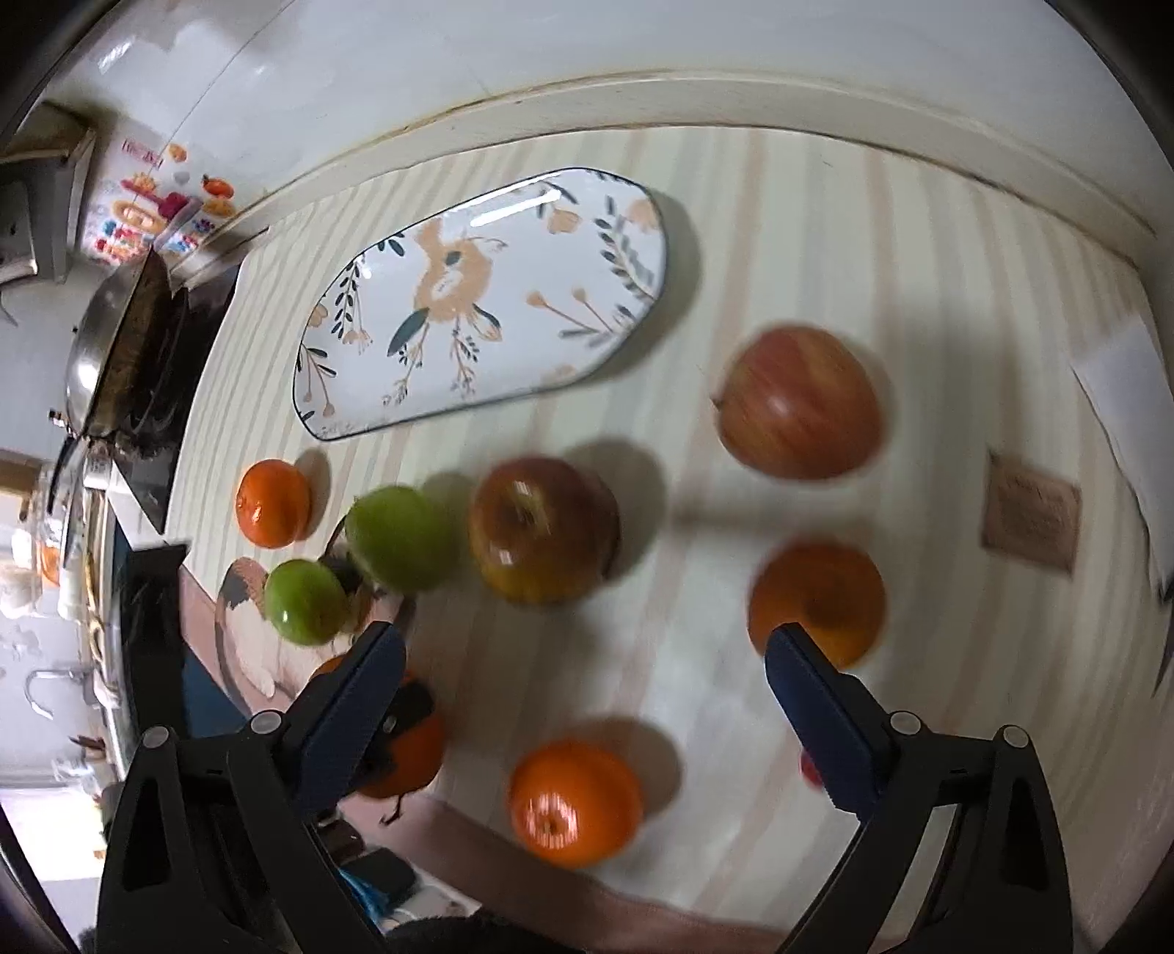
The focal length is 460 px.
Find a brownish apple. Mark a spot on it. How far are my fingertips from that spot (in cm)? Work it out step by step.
Where the fingertips would meet: pixel (587, 623), depth ~ 12.9 cm
Brownish apple: pixel (543, 539), depth ~ 16.7 cm
Forward = object depth - fingertip depth = 16.7 - 12.9 = 3.8 cm
Right of the fingertips ~ -1.6 cm
Down from the fingertips ~ -2.1 cm
Total distance = sqrt(forward**2 + right**2 + down**2) = sqrt(3.8**2 + (-1.6)**2 + (-2.1)**2) = 4.6 cm
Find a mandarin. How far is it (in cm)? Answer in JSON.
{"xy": [273, 503], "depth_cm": 25.2}
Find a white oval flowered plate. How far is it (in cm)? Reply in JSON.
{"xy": [513, 352], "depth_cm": 23.5}
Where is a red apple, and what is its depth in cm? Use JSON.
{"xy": [799, 402], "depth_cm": 13.7}
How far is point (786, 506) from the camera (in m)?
0.184
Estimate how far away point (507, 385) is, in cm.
22.2
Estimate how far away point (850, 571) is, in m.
0.135
